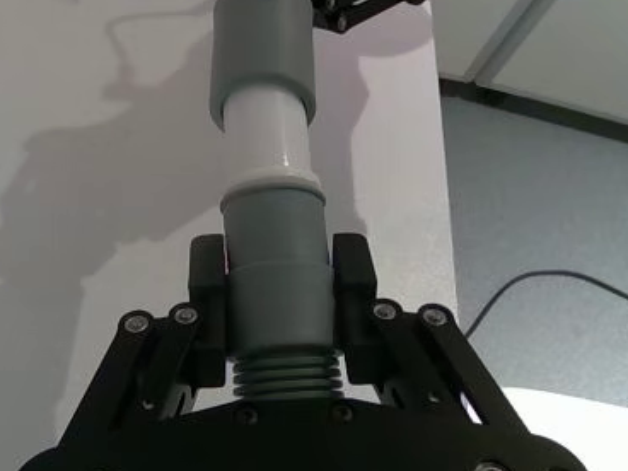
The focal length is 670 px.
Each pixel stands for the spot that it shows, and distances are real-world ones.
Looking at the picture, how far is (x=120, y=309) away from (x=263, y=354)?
0.126 meters

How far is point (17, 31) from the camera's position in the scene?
317 millimetres

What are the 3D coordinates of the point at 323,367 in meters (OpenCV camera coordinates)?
(0.002, 0.030, 0.156)

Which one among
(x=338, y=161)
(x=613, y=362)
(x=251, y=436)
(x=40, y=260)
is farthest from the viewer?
(x=613, y=362)

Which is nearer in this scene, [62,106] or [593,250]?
[62,106]

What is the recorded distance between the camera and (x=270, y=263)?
0.162 meters

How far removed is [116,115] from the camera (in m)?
0.317

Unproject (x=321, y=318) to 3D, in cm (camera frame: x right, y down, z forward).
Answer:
(0.1, 1.9, 16.0)

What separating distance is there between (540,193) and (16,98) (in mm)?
1537

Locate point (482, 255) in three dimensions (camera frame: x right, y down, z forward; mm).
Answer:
(356, 39, 1477)

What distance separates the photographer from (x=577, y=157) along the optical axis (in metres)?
1.824

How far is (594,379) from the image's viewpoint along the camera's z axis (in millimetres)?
1416

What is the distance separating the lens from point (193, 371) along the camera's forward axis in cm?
15.4

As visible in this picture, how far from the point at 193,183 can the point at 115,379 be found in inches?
7.27

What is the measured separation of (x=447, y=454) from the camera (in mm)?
119

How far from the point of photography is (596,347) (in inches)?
57.67

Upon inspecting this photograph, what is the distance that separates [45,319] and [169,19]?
0.203m

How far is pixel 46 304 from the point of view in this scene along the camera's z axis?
0.818 feet

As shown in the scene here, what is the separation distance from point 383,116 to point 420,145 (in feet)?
0.093

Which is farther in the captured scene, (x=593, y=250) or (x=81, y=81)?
(x=593, y=250)

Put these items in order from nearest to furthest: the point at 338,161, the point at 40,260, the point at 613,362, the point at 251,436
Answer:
the point at 251,436
the point at 40,260
the point at 338,161
the point at 613,362

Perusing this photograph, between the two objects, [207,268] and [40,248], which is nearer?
[207,268]
